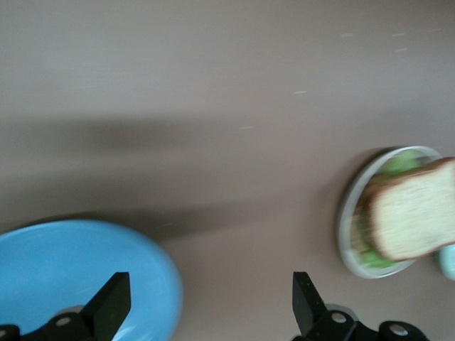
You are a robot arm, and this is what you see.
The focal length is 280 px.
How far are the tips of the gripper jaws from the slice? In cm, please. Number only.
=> 30.9
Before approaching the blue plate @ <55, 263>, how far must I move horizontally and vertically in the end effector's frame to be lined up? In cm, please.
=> left: 15.0 and down: 2.8
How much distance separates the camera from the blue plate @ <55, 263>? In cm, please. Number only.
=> 25.2
